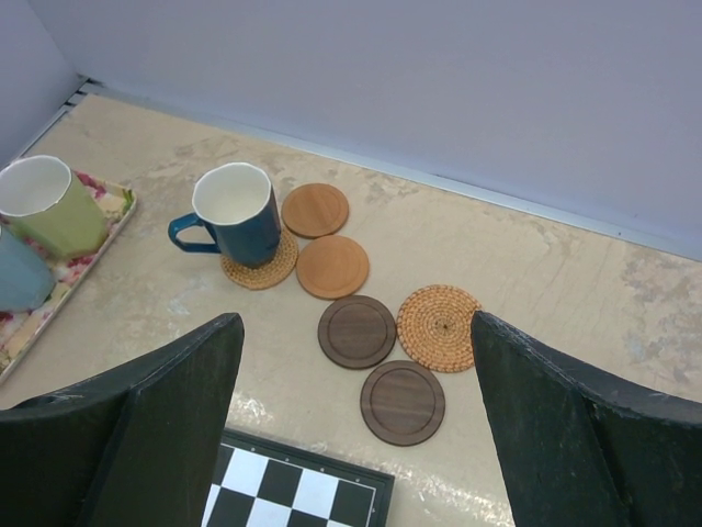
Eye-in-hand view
Q1. If the camera turned toward the dark blue cup and badly overshot, from which edge of the view would the dark blue cup leave, right or left?
A1. right

Q2. Suppose the planner flips the frame vertically. Which side, right or left, holds the dark blue cup?
A2. left

